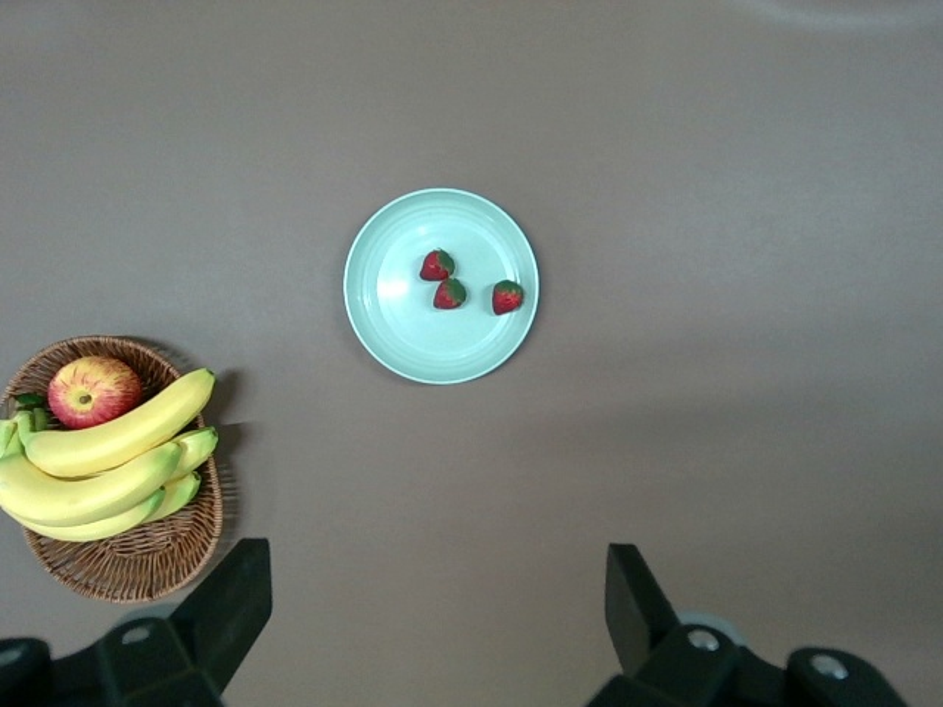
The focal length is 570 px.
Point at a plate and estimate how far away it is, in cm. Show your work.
Pixel: (400, 315)
Edge pixels: (344, 287), (540, 287)
Apparent span = 540 - 344 = 196 px
Actual span ≈ 20.1 cm
Depth = focal length · actual span / apparent span = 570 · 20.1 / 196 = 58.5 cm
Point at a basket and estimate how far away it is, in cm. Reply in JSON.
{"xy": [142, 550], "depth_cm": 60.6}
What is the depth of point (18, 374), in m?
0.562
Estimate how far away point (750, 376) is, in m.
0.630
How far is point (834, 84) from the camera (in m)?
0.611
